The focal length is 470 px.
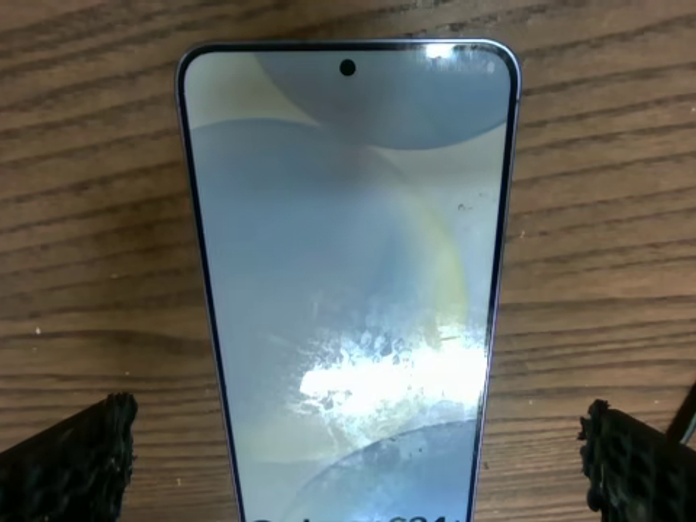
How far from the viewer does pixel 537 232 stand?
124 mm

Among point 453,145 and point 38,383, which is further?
point 38,383

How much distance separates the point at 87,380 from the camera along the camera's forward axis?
141 millimetres

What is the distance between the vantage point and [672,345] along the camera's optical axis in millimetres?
137

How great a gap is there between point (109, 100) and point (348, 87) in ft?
0.185

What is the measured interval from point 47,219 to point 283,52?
2.93 inches

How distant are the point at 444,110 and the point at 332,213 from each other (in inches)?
1.38

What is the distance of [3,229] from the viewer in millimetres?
123

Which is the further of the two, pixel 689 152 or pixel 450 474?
pixel 450 474

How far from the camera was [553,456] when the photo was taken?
0.153 meters

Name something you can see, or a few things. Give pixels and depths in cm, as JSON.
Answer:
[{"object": "phone", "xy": [353, 261], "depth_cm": 11.9}]

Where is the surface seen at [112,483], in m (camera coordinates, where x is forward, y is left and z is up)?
(0.091, 0.045, -0.042)

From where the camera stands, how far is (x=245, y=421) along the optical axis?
0.139 metres

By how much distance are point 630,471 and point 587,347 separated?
61 mm

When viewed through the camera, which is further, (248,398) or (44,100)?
(248,398)

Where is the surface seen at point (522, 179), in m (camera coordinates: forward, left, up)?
(0.118, -0.044, 0.021)

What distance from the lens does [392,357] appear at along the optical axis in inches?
5.13

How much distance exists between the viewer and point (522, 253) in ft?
0.412
